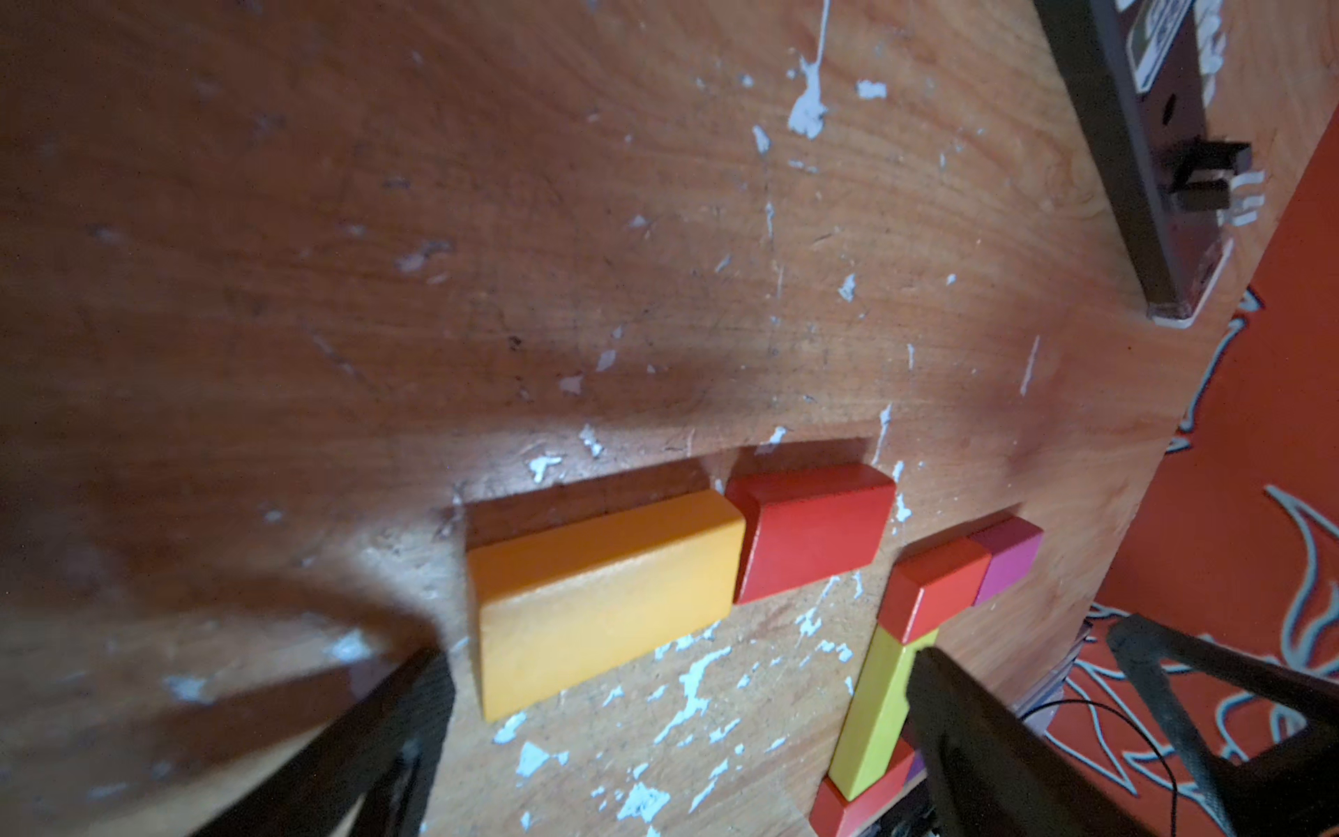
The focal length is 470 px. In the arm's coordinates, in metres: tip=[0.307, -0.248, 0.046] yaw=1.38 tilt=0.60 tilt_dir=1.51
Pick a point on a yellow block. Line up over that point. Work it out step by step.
Yellow block: at (583, 594)
Going straight down, the gripper lands at: (650, 633)
Gap right in the image: about -0.015 m
Gap up in the image: about 0.018 m
Image right, in the arm's axes = (cos(yaw), sin(yaw)) = (cos(1.38), sin(1.38)) = (0.190, 0.982)
Image up, in the arm's axes = (-sin(yaw), cos(yaw)) = (-0.982, 0.190)
Move = gap right * image right + gap up * image up = -0.015 * (0.190, 0.982) + 0.018 * (-0.982, 0.190) = (-0.021, -0.011) m
Target = tip + move = (0.307, -0.248) + (-0.021, -0.011) = (0.286, -0.259) m
Length of the move = sqrt((-0.021)^2 + (-0.011)^2) = 0.024 m
Lined up to begin with (within 0.02 m)? 0.024 >= 0.02, so no
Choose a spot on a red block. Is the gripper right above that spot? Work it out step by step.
Red block: at (816, 515)
Going straight down, the gripper lands at: (650, 633)
Gap right in the image: about 0.054 m
Gap up in the image: about 0.007 m
Image right, in the arm's axes = (cos(yaw), sin(yaw)) = (cos(1.38), sin(1.38)) = (0.190, 0.982)
Image up, in the arm's axes = (-sin(yaw), cos(yaw)) = (-0.982, 0.190)
Move = gap right * image right + gap up * image up = 0.054 * (0.190, 0.982) + 0.007 * (-0.982, 0.190) = (0.003, 0.054) m
Target = tip + move = (0.307, -0.248) + (0.003, 0.054) = (0.310, -0.194) m
Length of the move = sqrt(0.003^2 + 0.054^2) = 0.054 m
Lined up (within 0.02 m)? 0.054 >= 0.02, so no
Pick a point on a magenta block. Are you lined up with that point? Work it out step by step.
Magenta block: at (1011, 538)
Going straight down, the gripper lands at: (650, 633)
Gap right in the image: about 0.213 m
Gap up in the image: about -0.069 m, ignoring height (the point only appears above the landing spot because of the viewpoint)
Image right, in the arm's axes = (cos(yaw), sin(yaw)) = (cos(1.38), sin(1.38)) = (0.190, 0.982)
Image up, in the arm's axes = (-sin(yaw), cos(yaw)) = (-0.982, 0.190)
Move = gap right * image right + gap up * image up = 0.213 * (0.190, 0.982) + (-0.069) * (-0.982, 0.190) = (0.108, 0.196) m
Target = tip + move = (0.307, -0.248) + (0.108, 0.196) = (0.415, -0.052) m
Length of the move = sqrt(0.108^2 + 0.196^2) = 0.224 m
Lined up (within 0.02 m)? 0.224 >= 0.02, so no
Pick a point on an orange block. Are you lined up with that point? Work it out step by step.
Orange block: at (932, 591)
Going straight down, the gripper lands at: (650, 633)
Gap right in the image: about 0.134 m
Gap up in the image: about -0.059 m, ignoring height (the point only appears above the landing spot because of the viewpoint)
Image right, in the arm's axes = (cos(yaw), sin(yaw)) = (cos(1.38), sin(1.38)) = (0.190, 0.982)
Image up, in the arm's axes = (-sin(yaw), cos(yaw)) = (-0.982, 0.190)
Move = gap right * image right + gap up * image up = 0.134 * (0.190, 0.982) + (-0.059) * (-0.982, 0.190) = (0.083, 0.120) m
Target = tip + move = (0.307, -0.248) + (0.083, 0.120) = (0.390, -0.128) m
Length of the move = sqrt(0.083^2 + 0.120^2) = 0.146 m
Lined up (within 0.02 m)? 0.146 >= 0.02, so no
